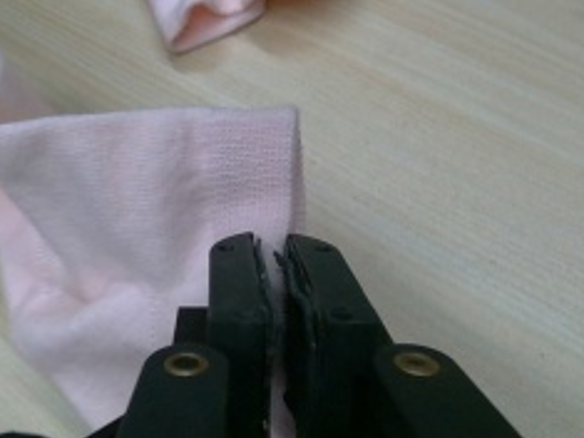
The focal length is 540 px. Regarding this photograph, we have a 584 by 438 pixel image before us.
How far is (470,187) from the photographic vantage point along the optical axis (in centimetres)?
17.5

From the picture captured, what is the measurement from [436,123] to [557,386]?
0.086m

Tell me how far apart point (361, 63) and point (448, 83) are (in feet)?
0.097

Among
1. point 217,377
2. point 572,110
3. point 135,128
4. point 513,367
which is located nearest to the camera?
point 217,377

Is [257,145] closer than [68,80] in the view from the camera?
Yes

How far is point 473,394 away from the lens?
0.215 feet

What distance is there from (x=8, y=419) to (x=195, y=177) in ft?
0.369

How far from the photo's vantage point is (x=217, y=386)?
0.063 m

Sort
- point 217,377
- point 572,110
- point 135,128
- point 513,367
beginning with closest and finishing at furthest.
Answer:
point 217,377 → point 135,128 → point 513,367 → point 572,110

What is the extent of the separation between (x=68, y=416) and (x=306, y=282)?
4.27 inches

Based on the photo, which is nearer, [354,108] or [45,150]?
[45,150]

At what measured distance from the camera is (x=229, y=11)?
198 mm

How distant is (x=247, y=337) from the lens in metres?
0.074

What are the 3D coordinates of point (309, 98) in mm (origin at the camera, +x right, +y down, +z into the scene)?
(5, -41, 191)

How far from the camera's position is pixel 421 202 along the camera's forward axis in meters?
0.174

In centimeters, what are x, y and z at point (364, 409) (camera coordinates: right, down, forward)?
(1.0, 2.6, 7.6)

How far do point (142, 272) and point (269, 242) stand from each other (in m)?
0.026

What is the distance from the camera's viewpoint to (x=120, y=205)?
10.3cm

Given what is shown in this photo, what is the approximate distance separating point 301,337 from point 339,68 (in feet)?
0.439

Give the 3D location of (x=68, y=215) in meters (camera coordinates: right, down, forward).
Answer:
(-0.055, -0.001, 0.128)

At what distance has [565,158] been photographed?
177mm

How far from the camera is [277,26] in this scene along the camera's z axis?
8.00 inches

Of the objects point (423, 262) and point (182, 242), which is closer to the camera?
point (182, 242)
